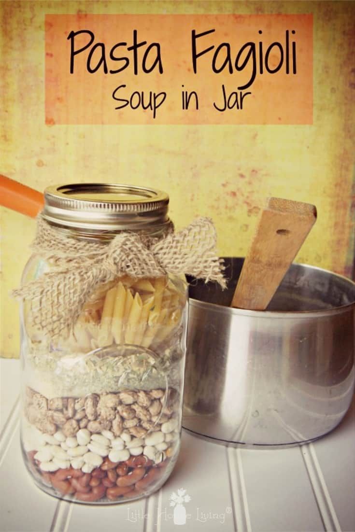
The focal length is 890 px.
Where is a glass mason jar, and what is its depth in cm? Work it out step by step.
Position in the image: (106, 359)
Edge pixels: (98, 503), (114, 187)
Size in the image = sqrt((114 - 98)^2 + (503 - 187)^2) = 316 px
Physical size ≈ 18.6 cm
Distance from the camera = focal length * physical size / size in the image = 890 * 18.6 / 316 = 52.4 cm
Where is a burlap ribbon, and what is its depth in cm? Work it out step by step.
Position in the image: (110, 265)
Edge pixels: (12, 292), (215, 241)
Size in the image = sqrt((215 - 12)^2 + (292 - 241)^2) = 209 px
Physical size ≈ 11.7 cm
Distance from the camera = focal length * physical size / size in the image = 890 * 11.7 / 209 = 49.8 cm
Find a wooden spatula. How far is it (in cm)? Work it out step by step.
Position in the image: (273, 251)
Edge pixels: (244, 307), (297, 202)
Size in the image = sqrt((297 - 244)^2 + (307 - 202)^2) = 118 px
Physical size ≈ 7.4 cm
Distance from the camera = focal length * physical size / size in the image = 890 * 7.4 / 118 = 55.8 cm
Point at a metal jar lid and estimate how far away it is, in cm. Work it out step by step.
Position in the image: (106, 207)
Edge pixels: (45, 205), (166, 209)
Size in the image = sqrt((166 - 45)^2 + (209 - 205)^2) = 121 px
Physical size ≈ 6.8 cm
Distance from the camera = focal length * physical size / size in the image = 890 * 6.8 / 121 = 50.0 cm
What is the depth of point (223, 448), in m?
0.599
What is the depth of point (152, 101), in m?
0.668
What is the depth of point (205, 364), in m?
0.581
